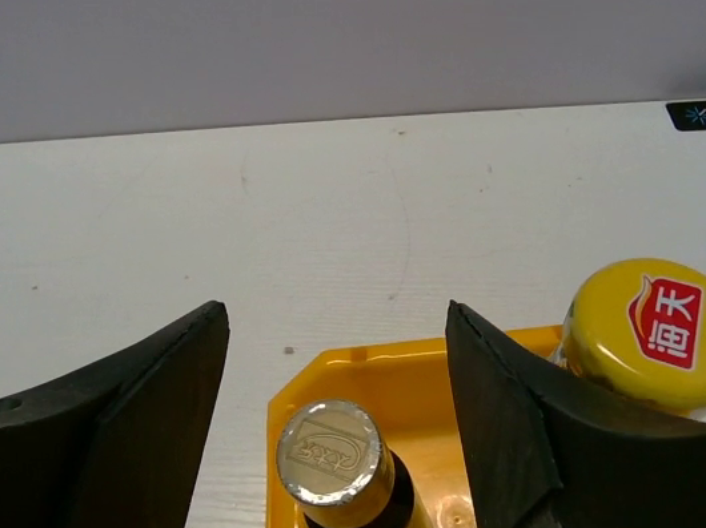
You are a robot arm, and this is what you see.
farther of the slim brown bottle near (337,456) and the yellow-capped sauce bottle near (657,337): slim brown bottle
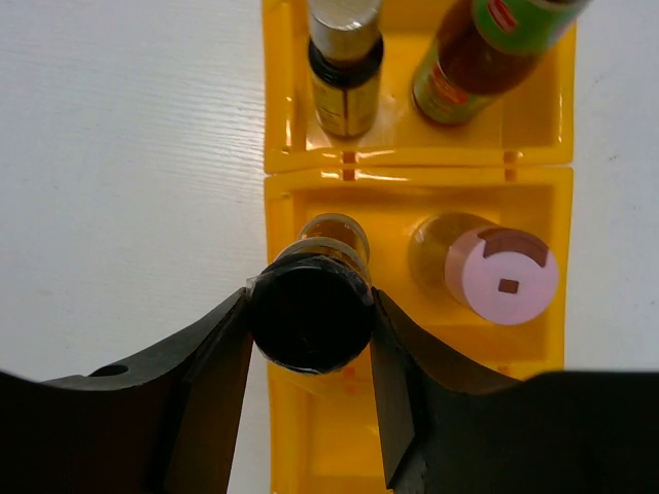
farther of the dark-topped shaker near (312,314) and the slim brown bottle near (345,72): slim brown bottle
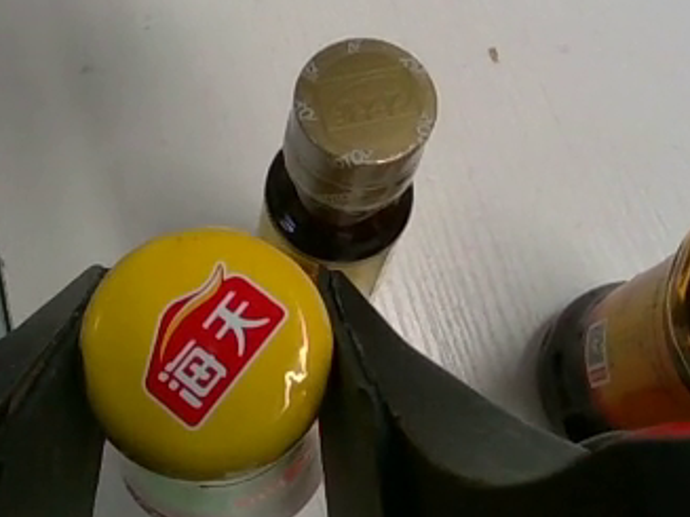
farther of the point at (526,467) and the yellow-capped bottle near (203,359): yellow-capped bottle near (203,359)
